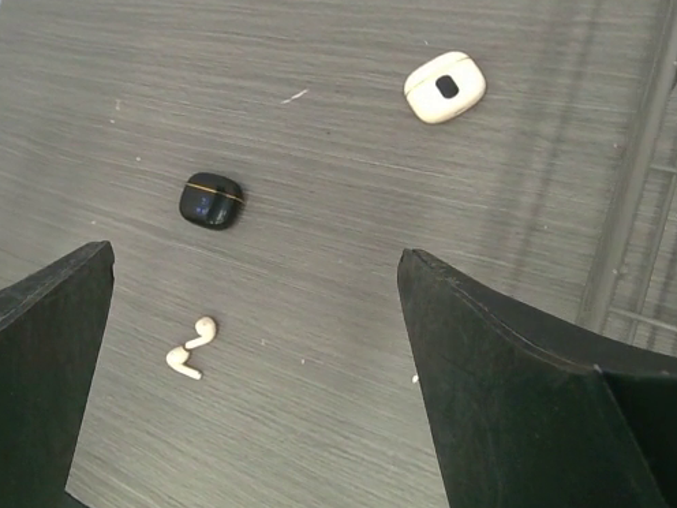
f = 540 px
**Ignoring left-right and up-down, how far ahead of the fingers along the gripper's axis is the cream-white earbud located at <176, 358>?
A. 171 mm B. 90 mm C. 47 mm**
B. 90 mm

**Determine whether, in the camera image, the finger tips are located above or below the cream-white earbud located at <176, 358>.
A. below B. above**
B. above

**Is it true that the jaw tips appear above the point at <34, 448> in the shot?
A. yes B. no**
A. yes

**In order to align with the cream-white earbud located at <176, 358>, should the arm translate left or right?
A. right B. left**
B. left

